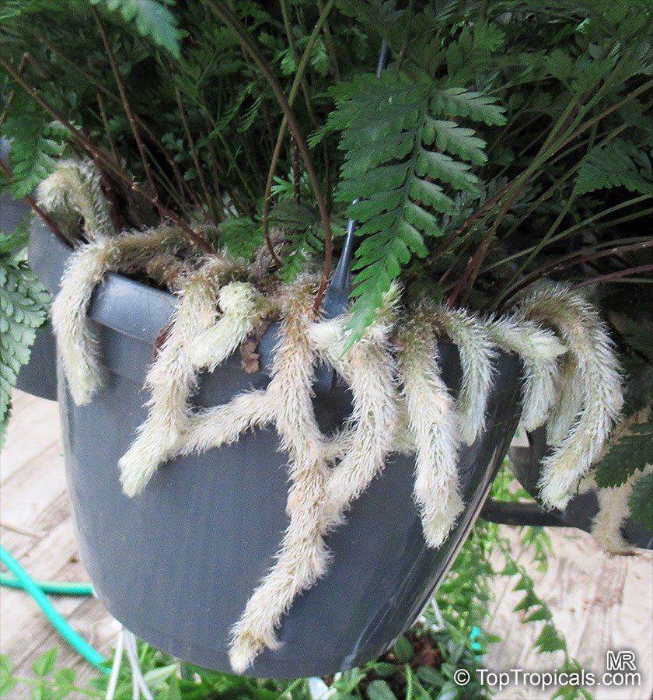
1. Depth estimate for the pot rim at (105, 292), please. Answer in cm.
Approximately 52.8 centimeters.
2. Tell me the distance between the camera and pixel (380, 597). Answer in cm.
Approximately 56.8 centimeters.
3. The fern leaflet at (402, 172) closer than 60 centimeters to the lens? (Y/N)
Y.
4. What is the distance between the camera and pixel (141, 311) (cm)?
Approximately 51.9 centimeters.
